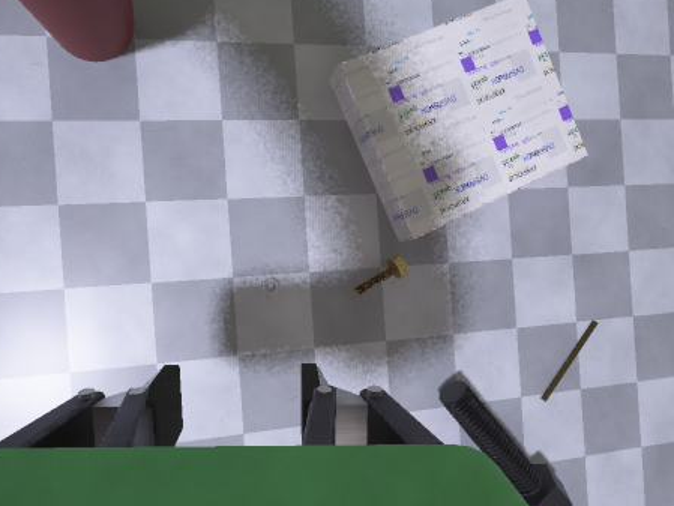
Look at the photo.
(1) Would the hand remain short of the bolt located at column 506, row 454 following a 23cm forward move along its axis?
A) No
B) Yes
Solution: A) No
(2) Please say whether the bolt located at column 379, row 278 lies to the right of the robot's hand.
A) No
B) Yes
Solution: B) Yes
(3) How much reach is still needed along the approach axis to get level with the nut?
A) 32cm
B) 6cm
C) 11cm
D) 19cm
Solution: C) 11cm
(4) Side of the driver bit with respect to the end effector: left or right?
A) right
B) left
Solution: A) right
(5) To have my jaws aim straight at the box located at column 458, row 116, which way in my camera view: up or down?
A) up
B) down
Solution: A) up
